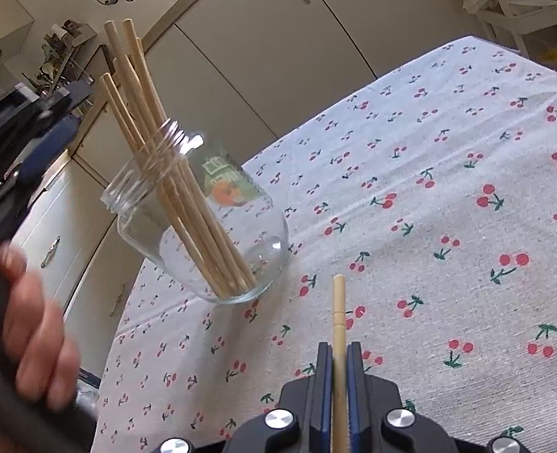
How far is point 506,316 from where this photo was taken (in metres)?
0.100

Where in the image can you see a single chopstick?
[338, 452]

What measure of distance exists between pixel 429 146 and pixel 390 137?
0.146 feet

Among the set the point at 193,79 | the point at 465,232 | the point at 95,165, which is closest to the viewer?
the point at 465,232

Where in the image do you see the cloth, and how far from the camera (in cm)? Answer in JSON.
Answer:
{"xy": [528, 261], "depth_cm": 10.7}

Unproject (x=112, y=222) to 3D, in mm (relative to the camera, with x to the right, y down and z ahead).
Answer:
(-718, -37, 1319)

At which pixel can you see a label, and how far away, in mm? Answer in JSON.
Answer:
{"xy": [229, 182], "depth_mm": 201}

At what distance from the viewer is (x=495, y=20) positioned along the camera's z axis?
0.513 meters

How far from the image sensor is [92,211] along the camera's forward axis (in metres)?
1.257

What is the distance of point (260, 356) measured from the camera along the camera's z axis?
18.1 cm

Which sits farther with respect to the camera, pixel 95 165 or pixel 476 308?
pixel 95 165

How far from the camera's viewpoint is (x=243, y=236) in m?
0.209

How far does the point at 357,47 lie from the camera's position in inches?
32.02

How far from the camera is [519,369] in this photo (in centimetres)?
8.4

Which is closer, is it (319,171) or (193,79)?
(319,171)

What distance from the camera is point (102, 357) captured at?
3.441ft

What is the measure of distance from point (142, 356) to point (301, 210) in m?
0.202

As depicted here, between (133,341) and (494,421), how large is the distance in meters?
0.332

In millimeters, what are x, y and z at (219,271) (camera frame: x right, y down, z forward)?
(-39, 28, 214)

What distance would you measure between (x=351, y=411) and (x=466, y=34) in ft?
3.139
